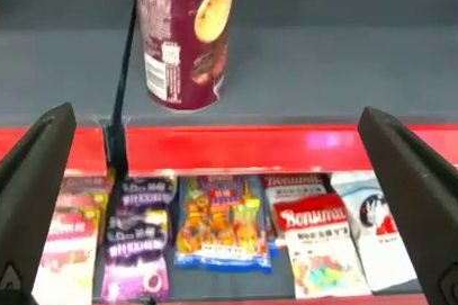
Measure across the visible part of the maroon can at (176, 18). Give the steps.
True span ≈ 6.3 cm
Endpoints: (138, 18), (230, 18)
Apparent span = 230 - 138 = 92 px
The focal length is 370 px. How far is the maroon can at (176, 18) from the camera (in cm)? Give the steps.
Distance from the camera = focal length * true span / apparent span = 370 * 6.3 / 92 = 25.3 cm
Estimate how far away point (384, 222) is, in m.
0.644
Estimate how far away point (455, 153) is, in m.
0.298
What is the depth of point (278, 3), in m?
0.421
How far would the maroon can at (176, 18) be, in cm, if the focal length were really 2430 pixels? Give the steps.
Distance from the camera = focal length * true span / apparent span = 2430 * 6.3 / 92 = 166.4 cm
